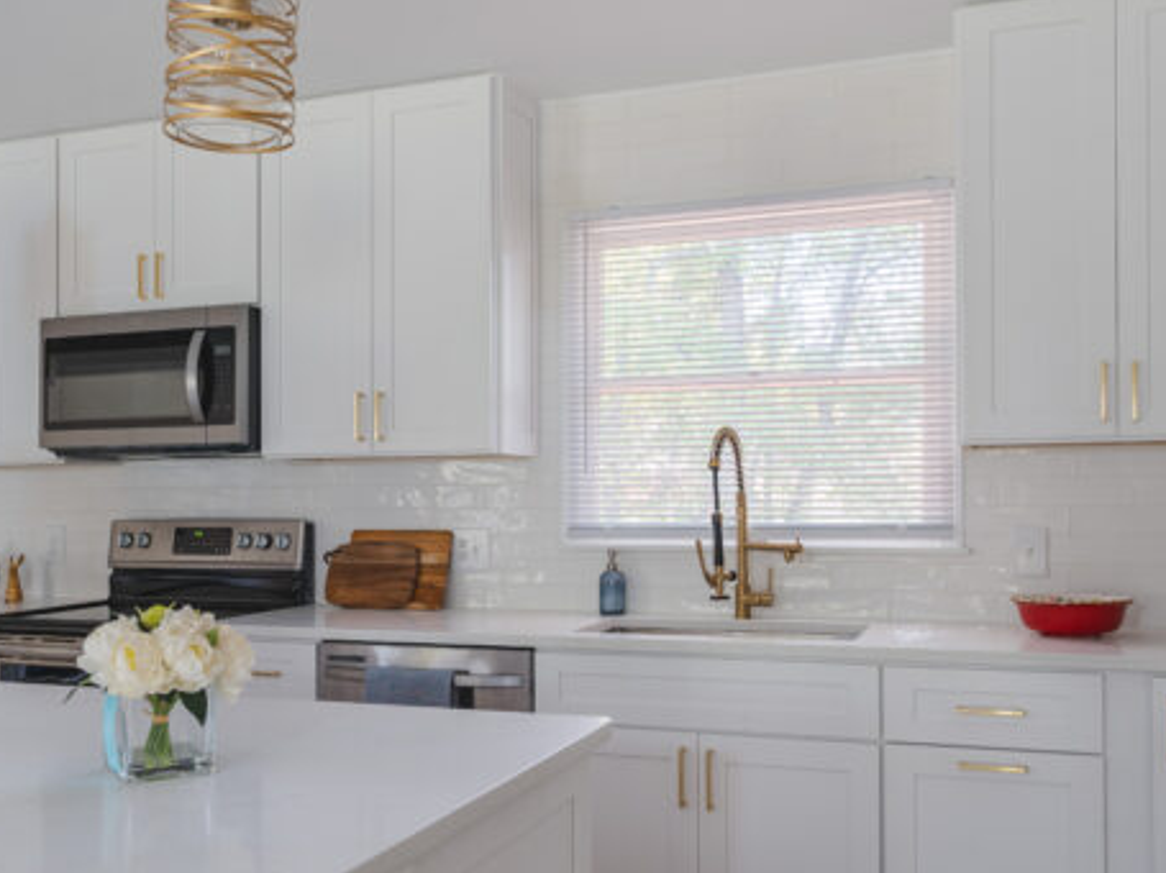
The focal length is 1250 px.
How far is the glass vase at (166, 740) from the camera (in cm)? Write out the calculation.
Edges: (101, 736), (216, 736)
Actual span: about 13.9 cm
Apparent span = 216 - 101 = 115 px
Distance from the camera = focal length * actual span / apparent span = 1250 * 13.9 / 115 = 151.1 cm
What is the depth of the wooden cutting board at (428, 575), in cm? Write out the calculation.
Edges: (349, 538), (454, 538)
Actual span: about 32.6 cm
Apparent span = 454 - 349 = 105 px
Distance from the camera = focal length * actual span / apparent span = 1250 * 32.6 / 105 = 388.1 cm
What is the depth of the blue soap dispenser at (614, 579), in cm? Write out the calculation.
Edges: (612, 549), (612, 618)
Actual span: about 19.9 cm
Apparent span = 618 - 549 = 69 px
Distance from the camera = focal length * actual span / apparent span = 1250 * 19.9 / 69 = 360.5 cm
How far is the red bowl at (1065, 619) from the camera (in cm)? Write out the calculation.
Edges: (1012, 601), (1130, 604)
Actual span: about 27.7 cm
Apparent span = sqrt((1130 - 1012)^2 + (604 - 601)^2) = 118 px
Distance from the camera = focal length * actual span / apparent span = 1250 * 27.7 / 118 = 293.4 cm
